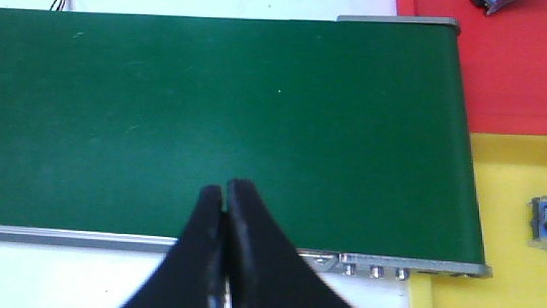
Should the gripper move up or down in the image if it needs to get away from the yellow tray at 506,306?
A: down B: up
B

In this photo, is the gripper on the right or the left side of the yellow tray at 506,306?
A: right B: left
B

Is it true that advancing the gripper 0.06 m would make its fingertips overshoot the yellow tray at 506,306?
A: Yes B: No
B

